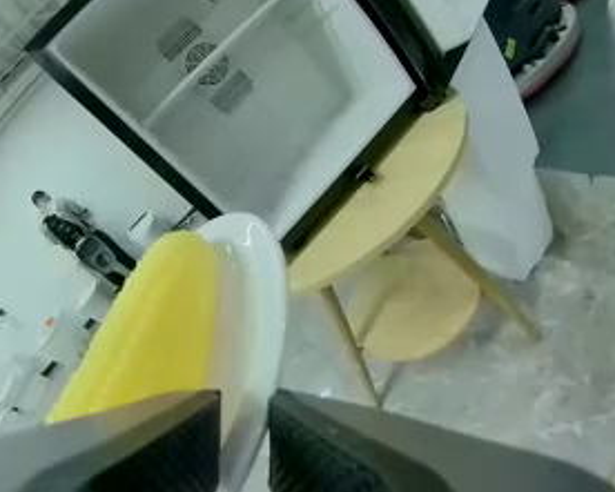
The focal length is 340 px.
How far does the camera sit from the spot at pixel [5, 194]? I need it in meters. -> Somewhere near 2.825m.
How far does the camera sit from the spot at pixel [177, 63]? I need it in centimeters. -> 54.9cm or so.
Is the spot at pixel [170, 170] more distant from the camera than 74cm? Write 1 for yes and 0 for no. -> 0
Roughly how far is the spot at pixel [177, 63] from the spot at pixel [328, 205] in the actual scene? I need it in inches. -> Just about 15.4in.
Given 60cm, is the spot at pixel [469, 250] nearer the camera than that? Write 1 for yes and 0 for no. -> 0
